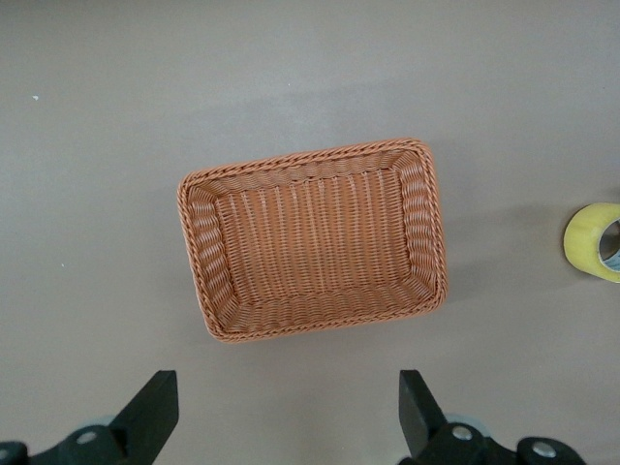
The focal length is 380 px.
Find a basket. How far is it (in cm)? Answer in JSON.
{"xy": [310, 160], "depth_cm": 48.3}
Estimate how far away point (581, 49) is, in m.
0.528
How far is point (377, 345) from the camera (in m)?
0.595
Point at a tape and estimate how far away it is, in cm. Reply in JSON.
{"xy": [593, 243], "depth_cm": 52.4}
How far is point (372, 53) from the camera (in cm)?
52.4
